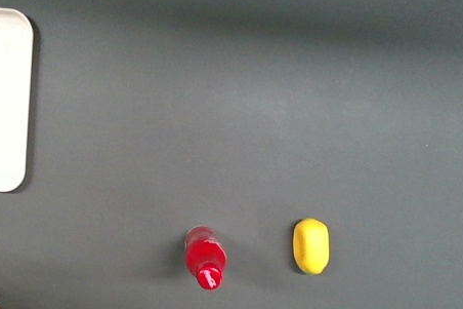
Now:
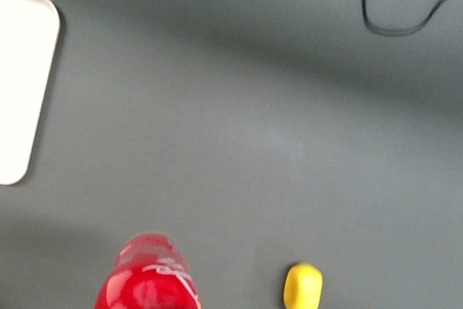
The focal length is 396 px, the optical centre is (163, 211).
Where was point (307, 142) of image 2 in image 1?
[288, 99]
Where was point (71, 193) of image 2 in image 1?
[70, 190]
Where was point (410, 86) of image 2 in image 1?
[378, 26]
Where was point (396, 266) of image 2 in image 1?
[402, 205]
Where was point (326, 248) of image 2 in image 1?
[327, 200]
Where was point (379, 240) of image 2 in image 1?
[379, 182]
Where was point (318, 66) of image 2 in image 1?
[283, 24]
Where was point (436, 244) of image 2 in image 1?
[438, 176]
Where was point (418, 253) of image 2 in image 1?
[421, 188]
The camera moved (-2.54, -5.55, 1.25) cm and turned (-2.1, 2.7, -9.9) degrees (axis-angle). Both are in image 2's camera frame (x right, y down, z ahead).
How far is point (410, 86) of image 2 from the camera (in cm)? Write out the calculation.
In image 1: (378, 26)
Lens distortion: small
With the camera's turn undone = (378, 26) rotated by (2.1, -2.7, 9.9) degrees = (387, 51)
Shift in y = 51 − 86 = -35 px
Pixels from centre = 51 − 211 = -160 px
Depth = (focal length × move down − pixels from centre × move ahead) ÷ shift = (396 × (-5.55) − (-160) × 1.25) ÷ (-35) = (-2197.8 − (-200)) ÷ (-35) = -1997.8 ÷ (-35) = 57.1 cm
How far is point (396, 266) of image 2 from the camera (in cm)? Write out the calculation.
In image 1: (402, 205)
Lens distortion: small
With the camera's turn undone = (402, 205) rotated by (2.1, -2.7, 9.9) degrees = (376, 229)
Shift in y = 229 − 266 = -37 px
Pixels from centre = 229 − 211 = 18 px
Depth = (focal length × move down − pixels from centre × move ahead) ÷ shift = (396 × (-5.55) − 18 × 1.25) ÷ (-37) = (-2197.8 − 22.5) ÷ (-37) = -2220.3 ÷ (-37) = 60.0 cm
